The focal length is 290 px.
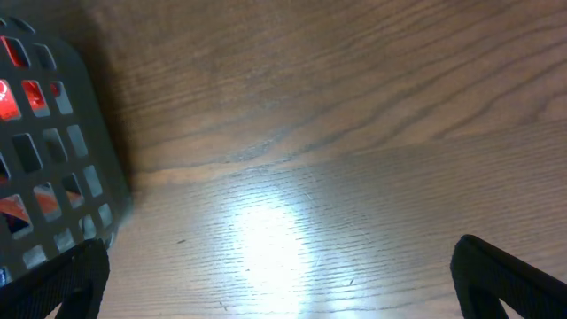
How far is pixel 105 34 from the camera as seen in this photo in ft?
0.860

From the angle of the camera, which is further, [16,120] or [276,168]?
[276,168]

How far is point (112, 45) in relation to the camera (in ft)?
0.866

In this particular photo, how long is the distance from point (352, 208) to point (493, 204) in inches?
4.73

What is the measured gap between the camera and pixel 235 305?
0.318 meters

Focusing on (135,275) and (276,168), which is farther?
(135,275)

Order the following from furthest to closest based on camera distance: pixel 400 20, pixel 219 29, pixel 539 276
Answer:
pixel 219 29
pixel 400 20
pixel 539 276

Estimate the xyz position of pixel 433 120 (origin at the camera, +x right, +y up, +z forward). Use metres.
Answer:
(0.127, 0.032, 0.238)

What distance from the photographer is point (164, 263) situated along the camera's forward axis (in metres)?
0.318

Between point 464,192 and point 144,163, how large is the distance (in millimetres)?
302

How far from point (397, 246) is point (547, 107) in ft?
0.542

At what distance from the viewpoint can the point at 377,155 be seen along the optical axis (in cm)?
25.3

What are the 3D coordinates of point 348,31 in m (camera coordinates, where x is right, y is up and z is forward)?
(0.055, 0.102, 0.231)

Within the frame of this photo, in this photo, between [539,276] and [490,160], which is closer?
[539,276]

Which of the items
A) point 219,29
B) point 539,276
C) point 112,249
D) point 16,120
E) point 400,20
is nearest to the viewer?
point 539,276

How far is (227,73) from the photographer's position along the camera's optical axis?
25.5cm

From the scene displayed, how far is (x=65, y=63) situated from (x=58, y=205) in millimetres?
123

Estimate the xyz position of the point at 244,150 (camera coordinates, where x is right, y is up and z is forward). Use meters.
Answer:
(-0.034, 0.008, 0.270)

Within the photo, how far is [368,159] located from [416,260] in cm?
11.1

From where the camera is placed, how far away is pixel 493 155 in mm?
238

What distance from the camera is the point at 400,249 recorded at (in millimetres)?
272

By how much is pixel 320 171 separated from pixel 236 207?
0.091 m

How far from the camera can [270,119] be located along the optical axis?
25.9 centimetres
